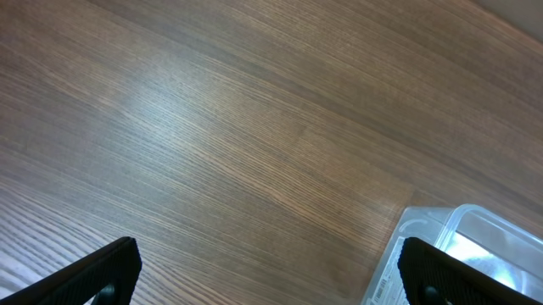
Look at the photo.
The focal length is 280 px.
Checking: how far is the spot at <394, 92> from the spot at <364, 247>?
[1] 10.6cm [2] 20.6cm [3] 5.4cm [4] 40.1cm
2
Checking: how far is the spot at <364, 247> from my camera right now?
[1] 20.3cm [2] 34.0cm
2
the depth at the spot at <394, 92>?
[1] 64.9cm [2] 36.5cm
2
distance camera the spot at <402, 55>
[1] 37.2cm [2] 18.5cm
1
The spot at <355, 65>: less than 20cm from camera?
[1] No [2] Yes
1
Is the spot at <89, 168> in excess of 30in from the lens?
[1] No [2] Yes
1
